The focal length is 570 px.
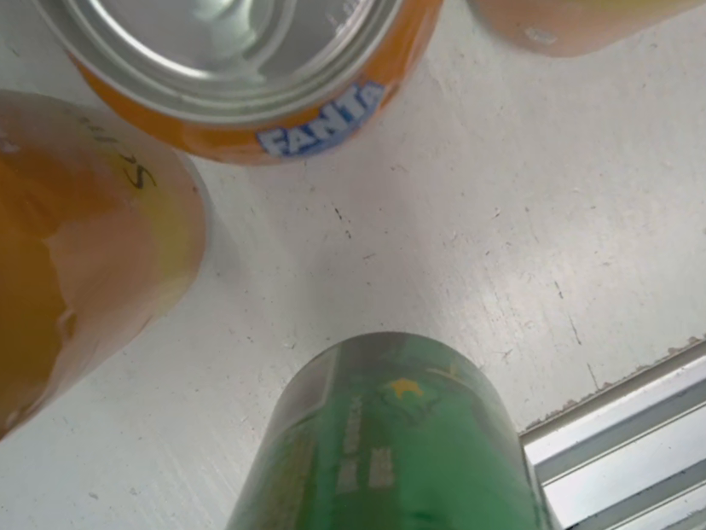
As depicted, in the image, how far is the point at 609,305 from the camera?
8.21 inches

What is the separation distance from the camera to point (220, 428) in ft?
0.694

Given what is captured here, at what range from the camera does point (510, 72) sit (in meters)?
0.191

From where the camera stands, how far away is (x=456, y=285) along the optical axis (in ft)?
0.671

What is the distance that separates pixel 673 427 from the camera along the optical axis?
0.722ft

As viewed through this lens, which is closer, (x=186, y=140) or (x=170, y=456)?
(x=186, y=140)

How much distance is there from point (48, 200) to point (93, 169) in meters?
0.022

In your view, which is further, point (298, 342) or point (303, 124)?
point (298, 342)

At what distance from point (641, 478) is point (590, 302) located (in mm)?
73

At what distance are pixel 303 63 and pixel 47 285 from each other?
0.058 meters

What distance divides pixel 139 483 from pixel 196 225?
97 mm

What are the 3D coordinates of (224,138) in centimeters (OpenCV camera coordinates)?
(-2.2, -2.0, 10.1)

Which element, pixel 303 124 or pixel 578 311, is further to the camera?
pixel 578 311

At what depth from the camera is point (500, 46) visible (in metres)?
0.189

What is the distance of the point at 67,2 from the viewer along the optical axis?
9.0cm

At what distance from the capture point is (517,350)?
21.0 centimetres

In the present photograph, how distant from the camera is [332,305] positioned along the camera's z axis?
204mm

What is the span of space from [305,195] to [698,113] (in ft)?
0.448

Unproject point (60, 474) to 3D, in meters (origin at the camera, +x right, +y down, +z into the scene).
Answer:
(-0.108, 0.073, 0.213)

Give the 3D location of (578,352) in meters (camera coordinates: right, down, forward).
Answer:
(0.084, 0.031, 0.212)

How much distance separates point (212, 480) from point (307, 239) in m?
0.093

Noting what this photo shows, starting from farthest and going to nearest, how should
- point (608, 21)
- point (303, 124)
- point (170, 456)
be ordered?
point (170, 456), point (608, 21), point (303, 124)

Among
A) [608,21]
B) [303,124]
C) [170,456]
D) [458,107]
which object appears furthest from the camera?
[170,456]
